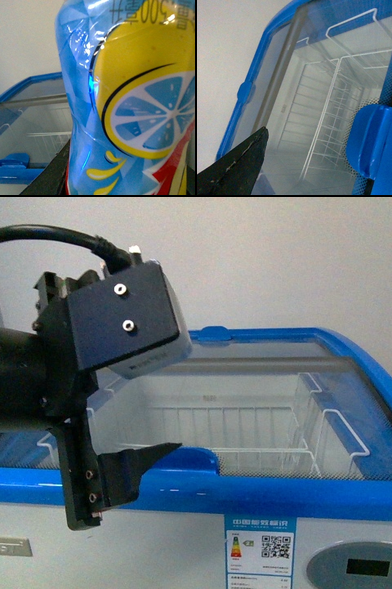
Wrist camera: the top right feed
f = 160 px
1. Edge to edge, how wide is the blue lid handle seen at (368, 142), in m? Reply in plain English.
The estimated width of the blue lid handle seen at (368, 142) is 0.036m.
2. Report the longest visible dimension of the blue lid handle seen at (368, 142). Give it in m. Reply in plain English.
Tip to tip, the blue lid handle seen at (368, 142) measures about 0.073m.
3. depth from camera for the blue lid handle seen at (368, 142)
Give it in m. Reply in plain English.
Relative to the camera, the blue lid handle seen at (368, 142) sits at a depth of 0.162m.
